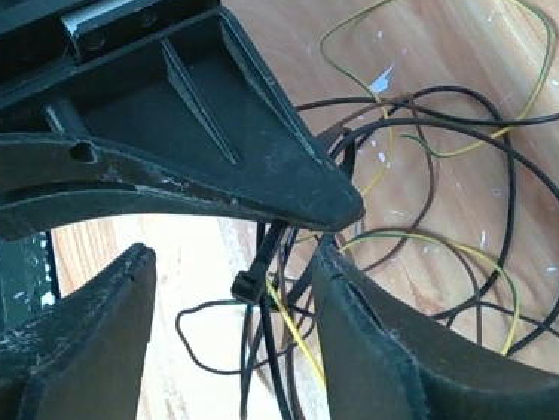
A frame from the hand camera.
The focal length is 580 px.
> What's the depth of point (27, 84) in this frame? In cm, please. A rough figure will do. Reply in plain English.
The depth of point (27, 84) is 16 cm.
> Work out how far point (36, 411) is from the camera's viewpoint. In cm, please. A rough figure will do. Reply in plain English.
Looking through the camera, point (36, 411) is about 6 cm away.
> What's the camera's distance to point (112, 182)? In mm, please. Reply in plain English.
The range from the camera to point (112, 182) is 178 mm.
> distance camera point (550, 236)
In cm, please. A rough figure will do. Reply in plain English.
Along the camera's viewing axis, point (550, 236) is 26 cm out.
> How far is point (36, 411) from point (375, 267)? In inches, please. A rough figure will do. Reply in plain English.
From point (36, 411) to point (375, 267) it is 9 in.
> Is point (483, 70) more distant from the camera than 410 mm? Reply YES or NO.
NO
